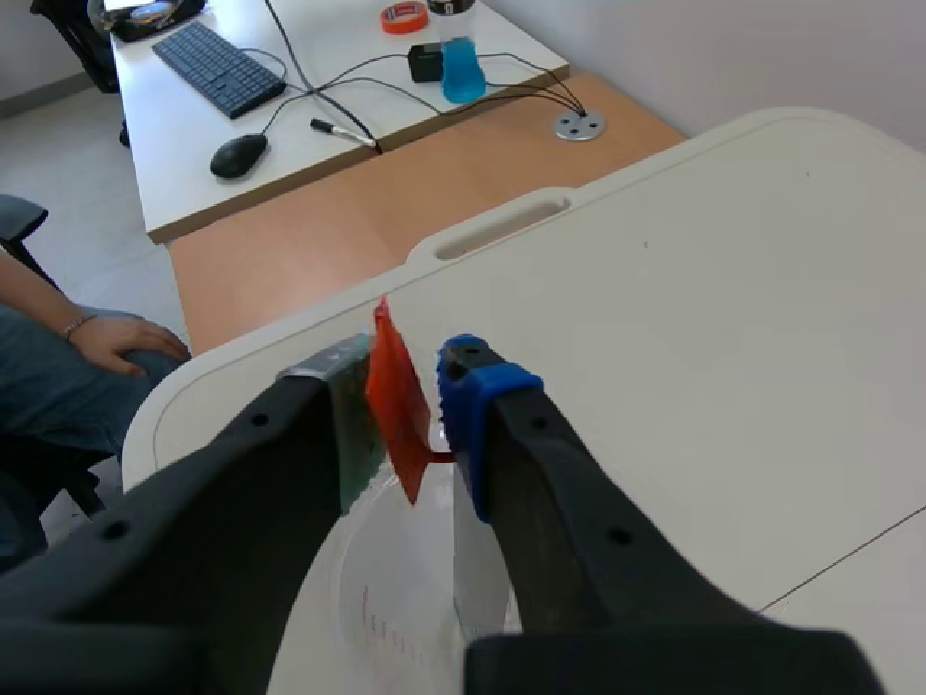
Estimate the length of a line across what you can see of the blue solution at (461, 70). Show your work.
Actual size ≈ 5.8 cm
Edge pixels: (443, 70), (481, 70)
Size in pixels = 481 - 443 = 38 px
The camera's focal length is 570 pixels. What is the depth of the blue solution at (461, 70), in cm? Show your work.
Distance from the camera = focal length · actual size / size in pixels = 570 · 5.8 / 38 = 87.0 cm
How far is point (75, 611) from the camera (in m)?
0.052
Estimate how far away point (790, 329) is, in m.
0.312
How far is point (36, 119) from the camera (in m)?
2.540
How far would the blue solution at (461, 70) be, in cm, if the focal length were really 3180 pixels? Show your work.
Distance from the camera = focal length · actual size / size in pixels = 3180 · 5.8 / 38 = 485.4 cm
